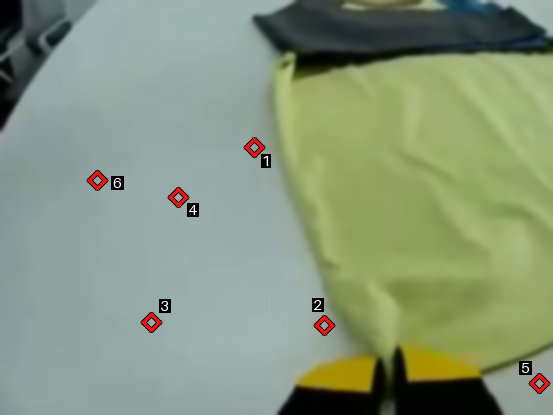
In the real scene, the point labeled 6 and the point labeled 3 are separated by 5 in, point to point.
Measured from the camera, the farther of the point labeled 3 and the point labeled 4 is the point labeled 4.
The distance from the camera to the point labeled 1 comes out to 8 in.
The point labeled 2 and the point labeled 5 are 4 in apart.
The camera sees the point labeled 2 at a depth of 5 in.
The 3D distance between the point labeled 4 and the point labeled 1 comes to 2 in.
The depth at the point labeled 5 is 4 in.
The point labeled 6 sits 9 in from the camera.
